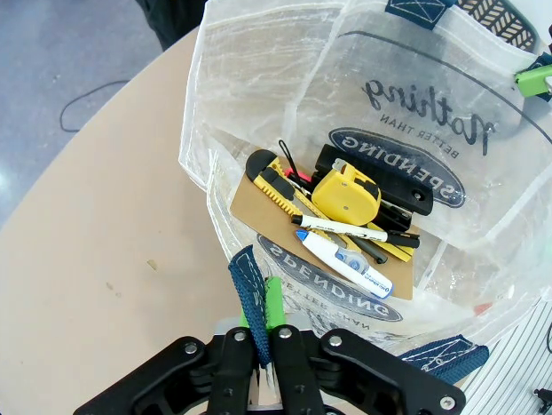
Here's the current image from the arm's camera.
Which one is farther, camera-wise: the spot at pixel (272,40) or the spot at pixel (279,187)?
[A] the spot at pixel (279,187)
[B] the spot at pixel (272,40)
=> [A] the spot at pixel (279,187)
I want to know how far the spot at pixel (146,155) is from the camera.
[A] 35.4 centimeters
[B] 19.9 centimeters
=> [A] 35.4 centimeters
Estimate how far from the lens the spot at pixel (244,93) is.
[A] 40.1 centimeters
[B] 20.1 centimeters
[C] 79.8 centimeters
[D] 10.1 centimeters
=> [B] 20.1 centimeters
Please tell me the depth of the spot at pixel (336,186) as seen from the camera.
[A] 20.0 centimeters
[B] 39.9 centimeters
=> [A] 20.0 centimeters
